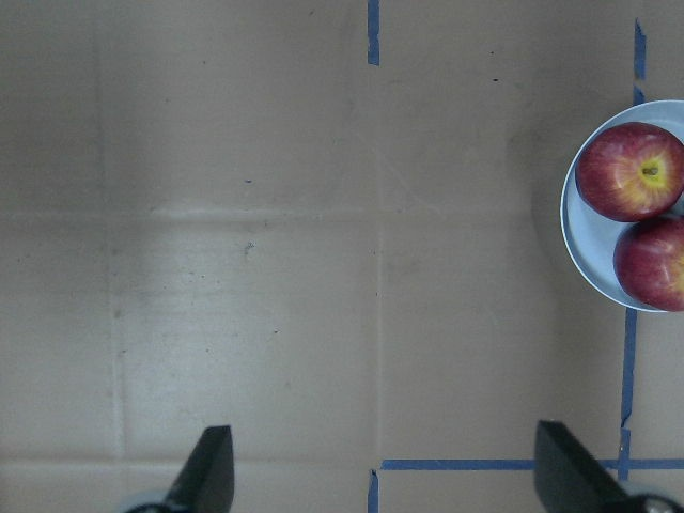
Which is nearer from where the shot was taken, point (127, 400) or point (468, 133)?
point (468, 133)

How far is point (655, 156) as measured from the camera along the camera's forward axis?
37.4 cm

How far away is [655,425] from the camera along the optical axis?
46.6 centimetres

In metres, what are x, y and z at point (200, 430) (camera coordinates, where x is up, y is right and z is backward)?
(-0.165, -0.137, -0.475)

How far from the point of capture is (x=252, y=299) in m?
0.463

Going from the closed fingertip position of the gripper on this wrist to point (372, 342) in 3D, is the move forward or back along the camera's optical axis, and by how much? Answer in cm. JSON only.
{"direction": "forward", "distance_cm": 30.4}

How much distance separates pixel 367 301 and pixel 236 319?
0.123m

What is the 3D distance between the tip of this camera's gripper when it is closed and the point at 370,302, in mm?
301

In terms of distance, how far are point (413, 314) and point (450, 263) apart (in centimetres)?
5.9

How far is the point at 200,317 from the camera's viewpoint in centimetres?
46.5

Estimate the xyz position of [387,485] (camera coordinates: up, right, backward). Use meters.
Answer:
(-0.219, 0.042, -0.477)

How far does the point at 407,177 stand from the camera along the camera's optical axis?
0.450 m

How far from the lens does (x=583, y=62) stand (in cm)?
43.7

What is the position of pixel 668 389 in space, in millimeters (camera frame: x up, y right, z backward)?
(-123, 305, -462)

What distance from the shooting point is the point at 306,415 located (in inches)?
18.57

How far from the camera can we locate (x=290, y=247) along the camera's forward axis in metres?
0.458

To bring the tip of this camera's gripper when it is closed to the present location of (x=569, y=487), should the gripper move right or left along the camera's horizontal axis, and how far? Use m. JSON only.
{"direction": "right", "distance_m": 0.044}

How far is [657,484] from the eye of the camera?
18.55 inches

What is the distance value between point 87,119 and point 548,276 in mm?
445

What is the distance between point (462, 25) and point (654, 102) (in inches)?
6.89

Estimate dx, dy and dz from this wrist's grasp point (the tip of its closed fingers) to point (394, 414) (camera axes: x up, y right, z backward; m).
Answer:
(-0.090, 0.037, -0.310)

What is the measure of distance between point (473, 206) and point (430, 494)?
0.278m

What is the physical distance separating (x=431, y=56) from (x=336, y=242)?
18.6 cm
